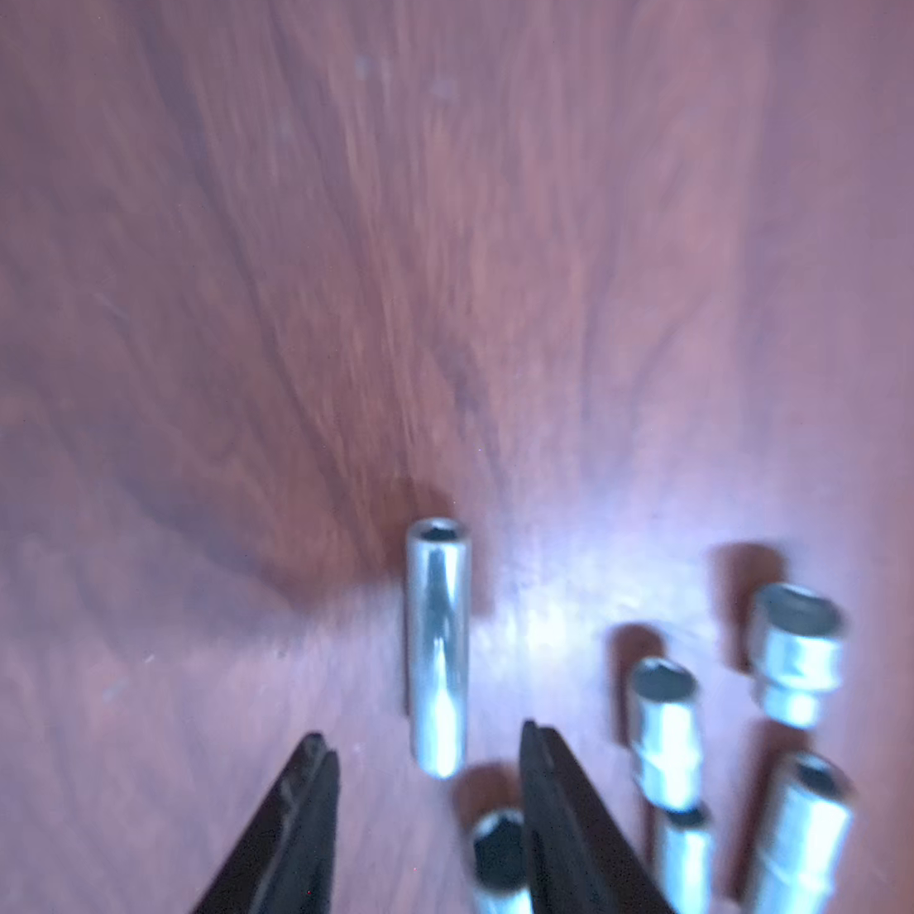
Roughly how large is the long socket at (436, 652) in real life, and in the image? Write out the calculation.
Physical size ≈ 5.1 cm
Endpoints: (434, 777), (439, 518)
Size in pixels = √((439 - 434)² + (777 - 518)²) = 259 px
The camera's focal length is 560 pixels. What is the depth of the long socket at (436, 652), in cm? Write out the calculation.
Depth = focal length · physical size / size in pixels = 560 · 5.1 / 259 = 11.0 cm
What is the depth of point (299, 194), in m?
0.092
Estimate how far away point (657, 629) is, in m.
0.120
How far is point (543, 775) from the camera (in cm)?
8.0
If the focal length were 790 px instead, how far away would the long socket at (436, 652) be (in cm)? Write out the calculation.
Depth = focal length · physical size / size in pixels = 790 · 5.1 / 259 = 15.6 cm
